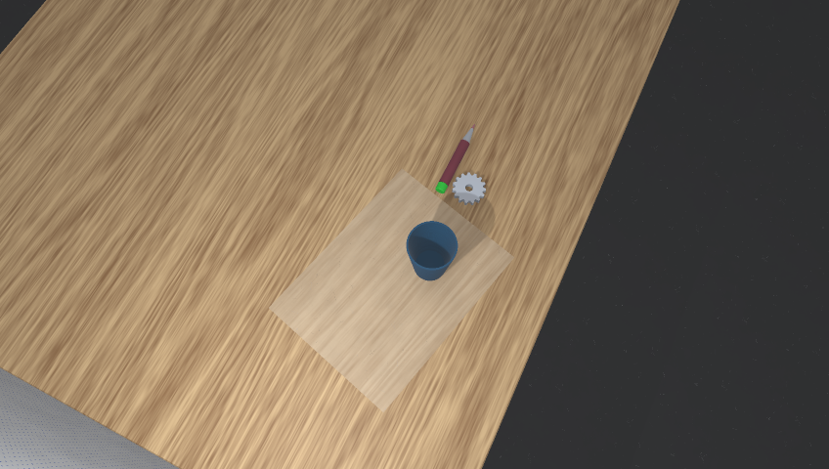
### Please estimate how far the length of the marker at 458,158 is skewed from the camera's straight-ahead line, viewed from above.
25 deg.

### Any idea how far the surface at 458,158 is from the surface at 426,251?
18.0 centimeters.

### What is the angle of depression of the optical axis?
71 deg.

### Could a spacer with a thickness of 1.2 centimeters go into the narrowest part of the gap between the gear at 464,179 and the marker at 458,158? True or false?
False.

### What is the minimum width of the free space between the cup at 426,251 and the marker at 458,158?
10.3 centimeters.

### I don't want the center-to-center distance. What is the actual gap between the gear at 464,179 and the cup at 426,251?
9.8 centimeters.

